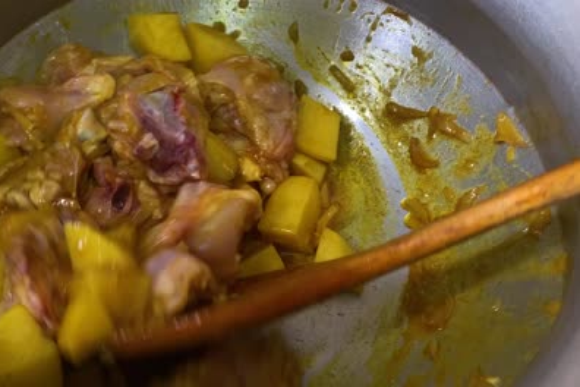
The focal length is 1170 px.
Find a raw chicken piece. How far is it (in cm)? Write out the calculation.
Location: (158, 120)
Opposite edges: (138, 60), (180, 183)
Apparent size = √((180 - 138)² + (183 - 60)²) = 130 px
Real size ≈ 6.2 cm
Distance from the camera = focal length × real size / apparent size = 1170 × 6.2 / 130 = 55.8 cm
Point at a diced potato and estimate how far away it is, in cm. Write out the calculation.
Location: (84, 326)
Opposite edges: (73, 362), (93, 292)
Apparent size = √((93 - 73)² + (362 - 292)²) = 73 px
Real size ≈ 3.2 cm
Distance from the camera = focal length × real size / apparent size = 1170 × 3.2 / 73 = 51.3 cm
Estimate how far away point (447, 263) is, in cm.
60.2
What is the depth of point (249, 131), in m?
0.592
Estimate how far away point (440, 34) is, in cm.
62.8
